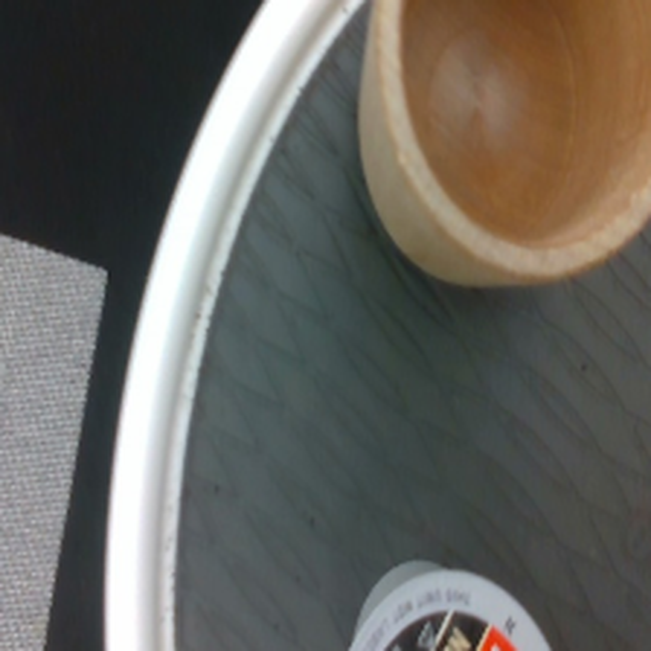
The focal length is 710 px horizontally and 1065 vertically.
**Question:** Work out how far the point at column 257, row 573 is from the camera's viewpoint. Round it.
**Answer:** 19 centimetres

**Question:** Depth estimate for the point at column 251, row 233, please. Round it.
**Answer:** 19 centimetres

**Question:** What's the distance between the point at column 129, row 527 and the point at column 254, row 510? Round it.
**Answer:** 3 centimetres

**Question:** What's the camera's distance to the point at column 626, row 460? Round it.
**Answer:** 19 centimetres

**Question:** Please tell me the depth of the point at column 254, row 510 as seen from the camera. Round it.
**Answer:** 19 centimetres

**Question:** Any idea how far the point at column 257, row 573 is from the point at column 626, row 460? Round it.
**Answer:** 10 centimetres

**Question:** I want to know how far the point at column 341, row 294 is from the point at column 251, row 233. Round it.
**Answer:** 3 centimetres

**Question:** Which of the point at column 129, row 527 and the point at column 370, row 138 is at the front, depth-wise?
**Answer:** the point at column 370, row 138

